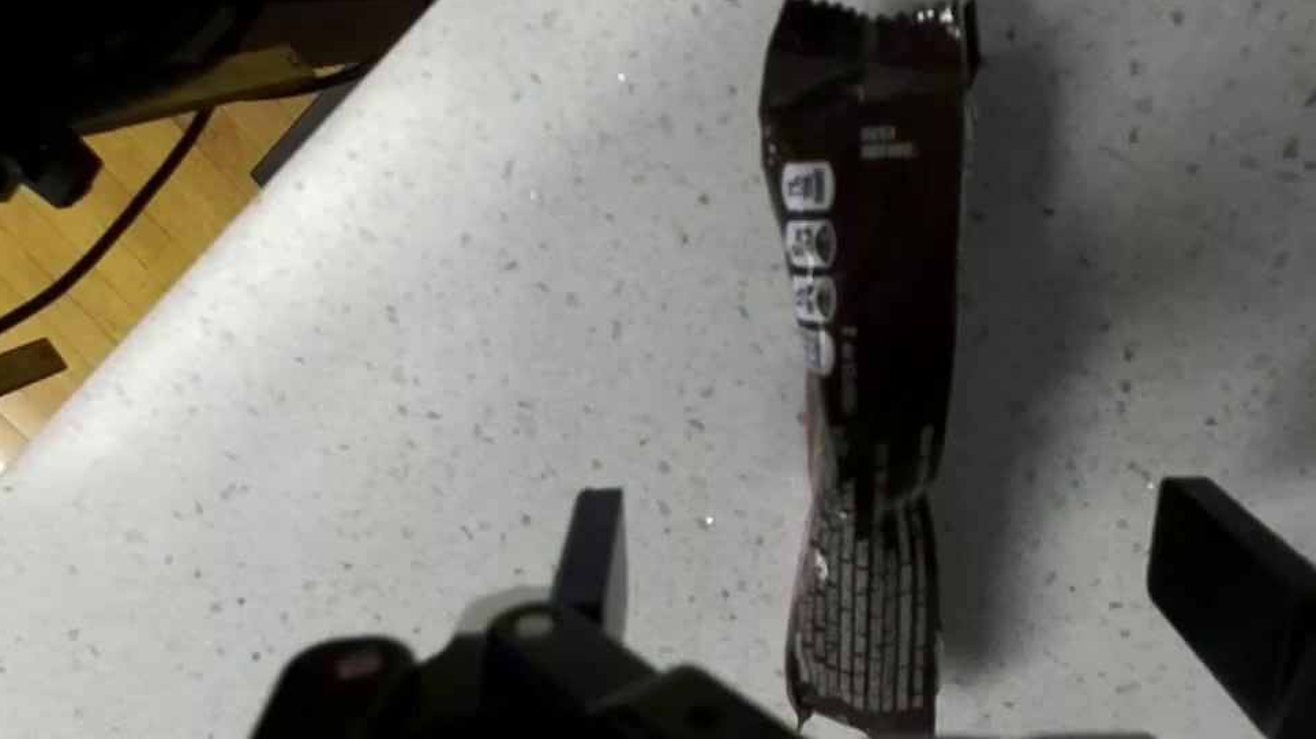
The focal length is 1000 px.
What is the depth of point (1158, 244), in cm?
17.1
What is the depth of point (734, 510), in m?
0.206
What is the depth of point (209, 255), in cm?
20.5
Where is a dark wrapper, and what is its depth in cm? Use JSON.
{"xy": [866, 77], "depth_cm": 14.1}
